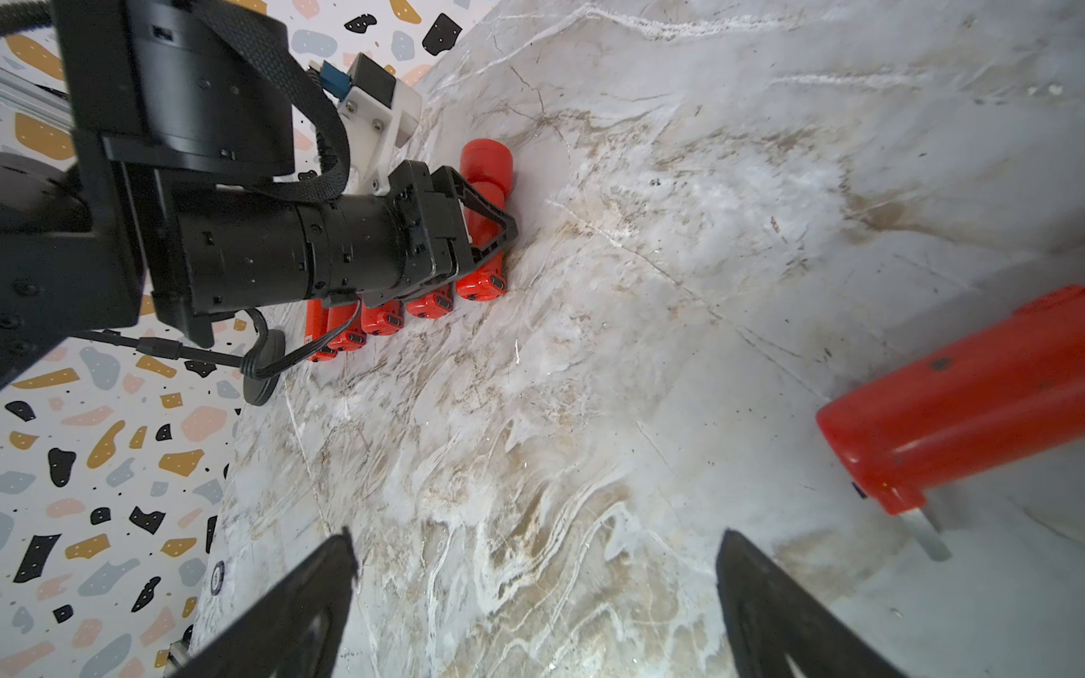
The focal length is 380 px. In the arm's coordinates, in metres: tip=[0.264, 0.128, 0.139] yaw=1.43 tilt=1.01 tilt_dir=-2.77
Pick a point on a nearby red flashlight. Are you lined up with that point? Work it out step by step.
Nearby red flashlight: at (950, 405)
Where the gripper would land if lowered straight down: (694, 526)
Gap right in the picture ≈ 0.096 m
Gap up in the picture ≈ 0.039 m
Picture right, in the arm's axes = (cos(yaw), sin(yaw)) = (cos(1.43), sin(1.43)) = (0.140, 0.990)
Picture up, in the arm's axes = (-sin(yaw), cos(yaw)) = (-0.990, 0.140)
Move = gap right * picture right + gap up * picture up = 0.096 * (0.140, 0.990) + 0.039 * (-0.990, 0.140) = (-0.025, 0.101) m
New position = tip + move = (0.264, 0.128) + (-0.025, 0.101) = (0.239, 0.229) m
Length of the move = sqrt((-0.025)^2 + 0.101^2) = 0.104 m
Lined up (within 0.02 m)? 0.104 >= 0.02, so no
